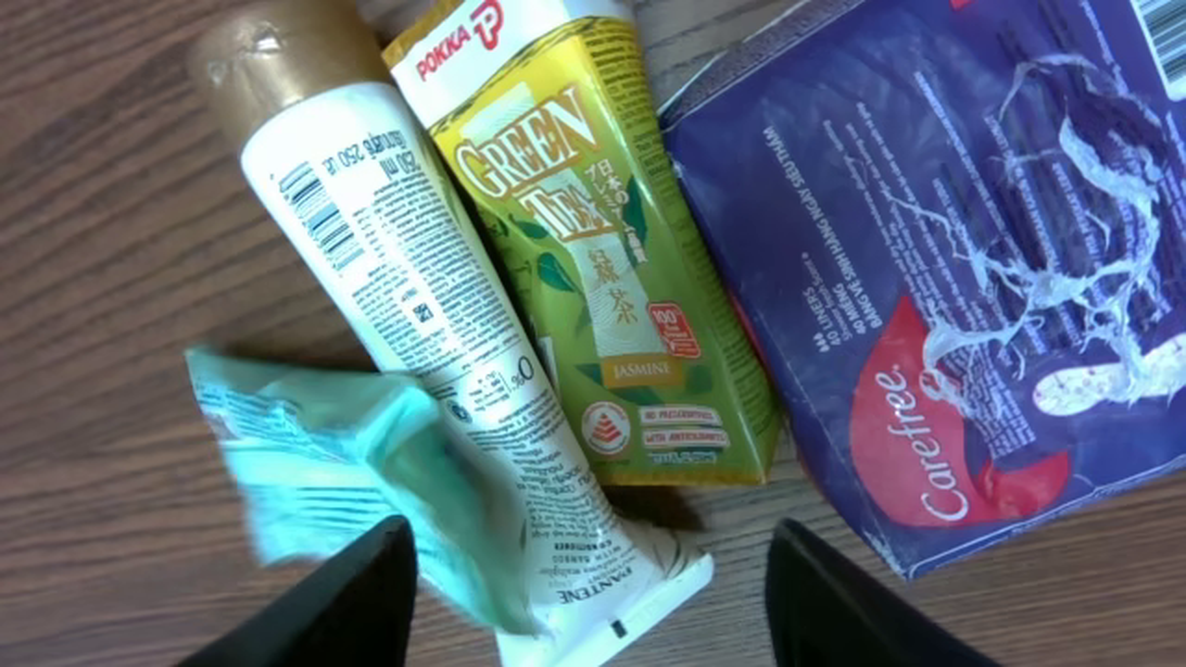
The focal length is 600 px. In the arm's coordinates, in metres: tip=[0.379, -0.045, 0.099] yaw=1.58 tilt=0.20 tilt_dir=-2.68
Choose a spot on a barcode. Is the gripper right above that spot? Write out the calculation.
Barcode: pixel (302, 188)
Where the gripper would land: (611, 400)
Error right in the picture ≈ -0.074 m
Error up in the picture ≈ 0.056 m
Picture right, in the arm's axes = (cos(yaw), sin(yaw)) = (cos(1.58), sin(1.58)) = (-0.009, 1.000)
Picture up, in the arm's axes = (-sin(yaw), cos(yaw)) = (-1.000, -0.009)
Move = error right × picture right + error up × picture up = -0.074 × (-0.009, 1.000) + 0.056 × (-1.000, -0.009) = (-0.055, -0.075) m
Target = tip + move = (0.379, -0.045) + (-0.055, -0.075) = (0.324, -0.120) m
Length of the move = √((-0.055)² + (-0.075)²) = 0.093 m
Lined up (within 0.02 m)? 0.093 ≥ 0.02, so no
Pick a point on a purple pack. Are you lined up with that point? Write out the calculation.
Purple pack: pixel (929, 151)
Where the gripper would land: (611, 400)
Error right in the picture ≈ 0.065 m
Error up in the picture ≈ 0.063 m
Picture right, in the arm's axes = (cos(yaw), sin(yaw)) = (cos(1.58), sin(1.58)) = (-0.009, 1.000)
Picture up, in the arm's axes = (-sin(yaw), cos(yaw)) = (-1.000, -0.009)
Move = error right × picture right + error up × picture up = 0.065 × (-0.009, 1.000) + 0.063 × (-1.000, -0.009) = (-0.064, 0.064) m
Target = tip + move = (0.379, -0.045) + (-0.064, 0.064) = (0.315, 0.019) m
Length of the move = √((-0.064)² + 0.064²) = 0.091 m
Lined up (within 0.02 m)? 0.091 ≥ 0.02, so no
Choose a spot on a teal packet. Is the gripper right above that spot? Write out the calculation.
Teal packet: pixel (306, 423)
Where the gripper would land: (611, 400)
Error right in the picture ≈ -0.081 m
Error up in the picture ≈ -0.006 m
Picture right, in the arm's axes = (cos(yaw), sin(yaw)) = (cos(1.58), sin(1.58)) = (-0.009, 1.000)
Picture up, in the arm's axes = (-sin(yaw), cos(yaw)) = (-1.000, -0.009)
Move = error right × picture right + error up × picture up = -0.081 × (-0.009, 1.000) + (-0.006) × (-1.000, -0.009) = (0.007, -0.081) m
Target = tip + move = (0.379, -0.045) + (0.007, -0.081) = (0.386, -0.126) m
Length of the move = √(0.007² + (-0.081)²) = 0.081 m
Lined up (within 0.02 m)? 0.081 ≥ 0.02, so no
